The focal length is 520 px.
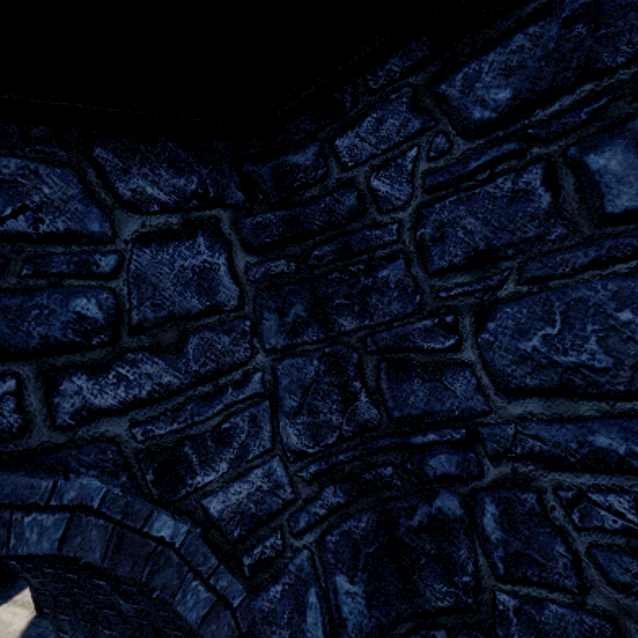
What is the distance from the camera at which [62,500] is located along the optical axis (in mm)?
2181

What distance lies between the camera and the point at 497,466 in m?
3.26

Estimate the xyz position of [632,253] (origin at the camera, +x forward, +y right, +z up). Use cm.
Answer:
(260, 152, 33)

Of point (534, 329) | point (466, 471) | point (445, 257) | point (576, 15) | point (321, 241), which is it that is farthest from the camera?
point (321, 241)

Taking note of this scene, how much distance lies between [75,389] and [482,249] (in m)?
2.29

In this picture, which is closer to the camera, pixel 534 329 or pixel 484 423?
pixel 534 329

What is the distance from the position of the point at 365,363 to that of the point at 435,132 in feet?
5.15

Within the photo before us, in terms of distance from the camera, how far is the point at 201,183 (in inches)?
129

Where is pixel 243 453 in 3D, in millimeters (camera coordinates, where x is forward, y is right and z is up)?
(3065, -447, -773)

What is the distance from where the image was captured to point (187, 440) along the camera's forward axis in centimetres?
281

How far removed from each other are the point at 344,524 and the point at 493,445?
112 cm

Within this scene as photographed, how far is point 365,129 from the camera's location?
3326 millimetres

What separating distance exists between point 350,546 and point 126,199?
2.63m

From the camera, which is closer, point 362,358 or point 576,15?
point 576,15

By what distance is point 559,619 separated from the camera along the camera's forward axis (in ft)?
10.6

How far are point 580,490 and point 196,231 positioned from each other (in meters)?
2.64

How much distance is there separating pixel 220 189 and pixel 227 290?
2.30ft

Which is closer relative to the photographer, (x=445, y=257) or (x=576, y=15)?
(x=576, y=15)

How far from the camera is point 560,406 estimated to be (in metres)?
2.96

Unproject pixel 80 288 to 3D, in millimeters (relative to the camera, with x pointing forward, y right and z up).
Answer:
(2524, -1188, 154)

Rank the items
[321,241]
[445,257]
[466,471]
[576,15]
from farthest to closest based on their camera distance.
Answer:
[321,241]
[466,471]
[445,257]
[576,15]

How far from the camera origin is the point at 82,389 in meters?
2.43

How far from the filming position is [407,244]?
3.32 meters
